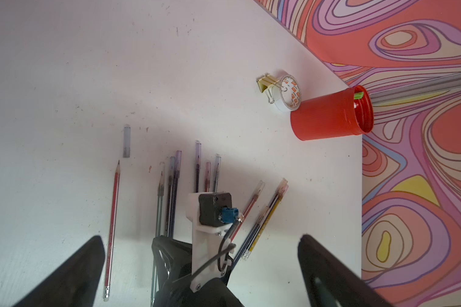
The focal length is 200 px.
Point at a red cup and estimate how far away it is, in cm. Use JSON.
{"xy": [326, 117], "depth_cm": 48.9}
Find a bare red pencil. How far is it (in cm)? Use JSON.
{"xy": [117, 172], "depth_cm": 31.8}
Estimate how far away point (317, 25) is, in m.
0.62
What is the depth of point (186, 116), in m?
0.40
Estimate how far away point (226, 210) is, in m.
0.22
